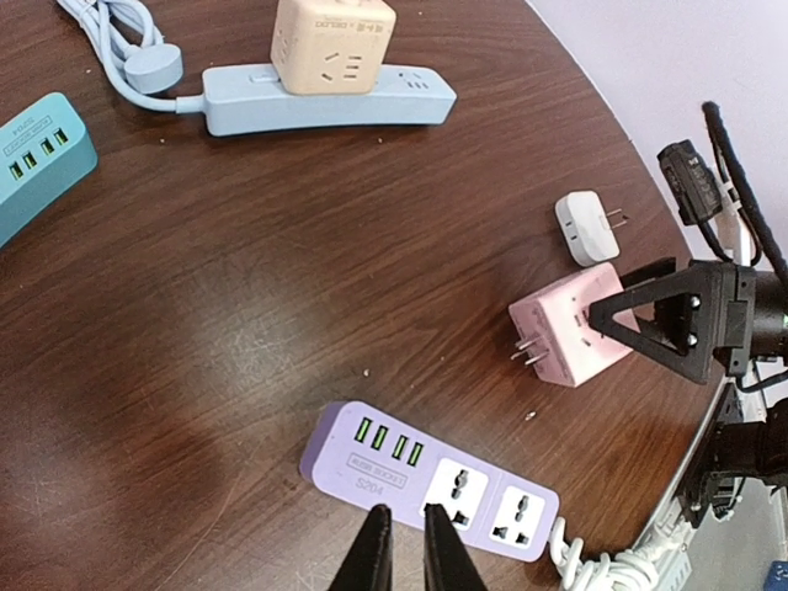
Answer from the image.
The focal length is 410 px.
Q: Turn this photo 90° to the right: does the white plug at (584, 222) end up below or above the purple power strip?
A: below
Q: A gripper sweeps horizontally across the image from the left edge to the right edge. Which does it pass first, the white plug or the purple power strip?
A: the purple power strip
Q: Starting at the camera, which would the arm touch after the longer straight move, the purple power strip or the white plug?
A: the white plug
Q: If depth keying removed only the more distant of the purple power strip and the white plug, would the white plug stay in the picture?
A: no
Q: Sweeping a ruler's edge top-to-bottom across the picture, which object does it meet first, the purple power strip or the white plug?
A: the white plug
